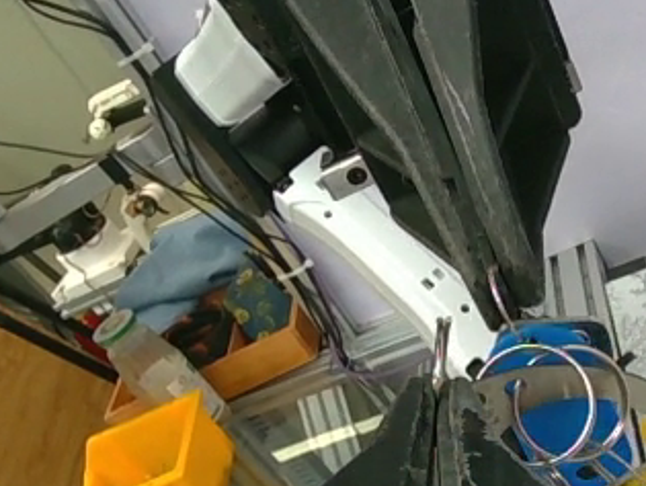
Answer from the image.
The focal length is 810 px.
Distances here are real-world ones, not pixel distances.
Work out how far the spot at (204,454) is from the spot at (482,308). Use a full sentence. The 3D distance between the spot at (204,454) and the spot at (482,308) comes to 67.2cm.
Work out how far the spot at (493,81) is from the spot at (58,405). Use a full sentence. The 3D distance between the spot at (493,81) and the spot at (58,405) comes to 238.5cm.
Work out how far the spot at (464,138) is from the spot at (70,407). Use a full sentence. The 3D distance between the spot at (464,138) and the spot at (70,407) comes to 243.2cm.
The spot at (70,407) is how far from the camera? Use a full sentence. The range from the camera to the spot at (70,407) is 242.6cm.
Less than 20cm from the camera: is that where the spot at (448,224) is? Yes.
